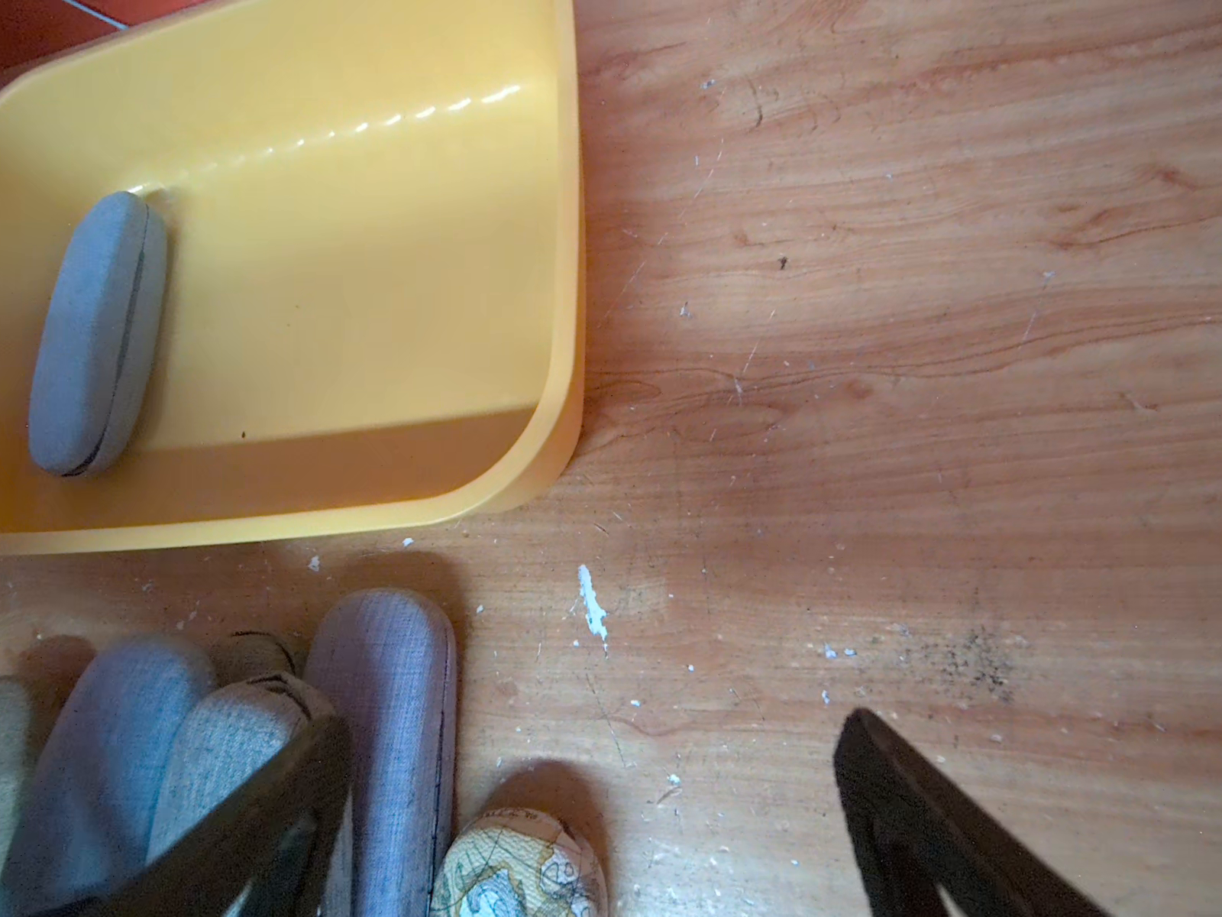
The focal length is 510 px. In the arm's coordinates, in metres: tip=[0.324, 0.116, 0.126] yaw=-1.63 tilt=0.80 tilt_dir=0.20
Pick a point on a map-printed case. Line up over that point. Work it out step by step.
Map-printed case: pixel (522, 868)
Going straight down, the gripper lands at: (673, 681)
Gap right in the image ≈ -0.048 m
Gap up in the image ≈ -0.053 m
Image right, in the arm's axes = (cos(yaw), sin(yaw)) = (cos(-1.63), sin(-1.63)) = (-0.059, -0.998)
Image up, in the arm's axes = (-sin(yaw), cos(yaw)) = (0.998, -0.059)
Move = gap right · image right + gap up · image up = -0.048 · (-0.059, -0.998) + (-0.053) · (0.998, -0.059) = (-0.050, 0.051) m
Target = tip + move = (0.324, 0.116) + (-0.050, 0.051) = (0.274, 0.167) m
Distance to move = √((-0.050)² + 0.051²) = 0.071 m
Lined up already (within 0.02 m)? 0.071 ≥ 0.02, so no
